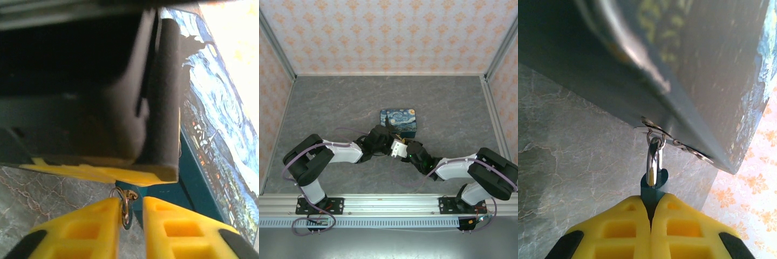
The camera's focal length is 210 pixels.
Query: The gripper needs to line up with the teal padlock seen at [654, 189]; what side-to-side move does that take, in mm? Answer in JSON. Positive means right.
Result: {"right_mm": 2}
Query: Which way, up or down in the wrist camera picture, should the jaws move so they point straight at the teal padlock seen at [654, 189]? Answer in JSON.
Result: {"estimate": "up"}
